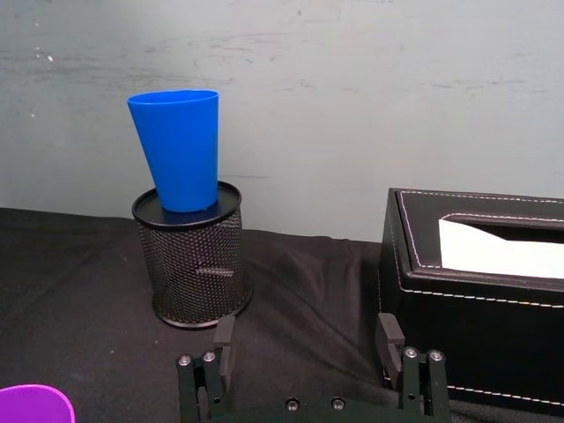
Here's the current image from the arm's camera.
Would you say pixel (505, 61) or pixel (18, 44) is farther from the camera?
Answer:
pixel (18, 44)
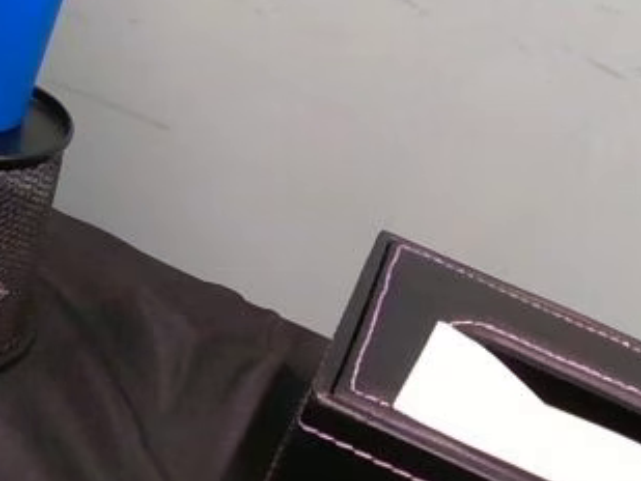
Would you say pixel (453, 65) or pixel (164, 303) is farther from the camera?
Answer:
pixel (453, 65)
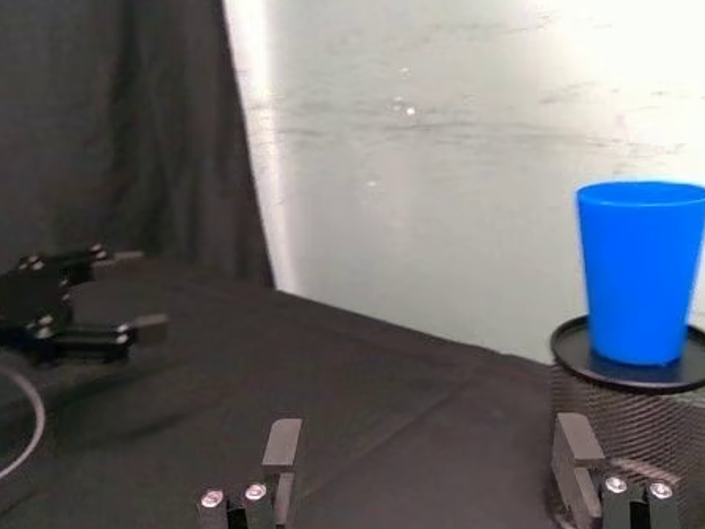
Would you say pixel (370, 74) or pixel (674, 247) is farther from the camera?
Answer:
pixel (370, 74)
